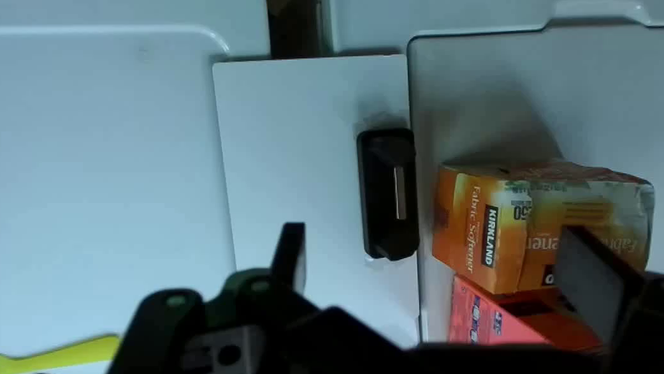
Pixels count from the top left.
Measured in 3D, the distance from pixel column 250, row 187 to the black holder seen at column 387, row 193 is 5.6in.
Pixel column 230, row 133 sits 18.0in from the camera.
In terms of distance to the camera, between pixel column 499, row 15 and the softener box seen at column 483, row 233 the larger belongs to pixel column 499, row 15.
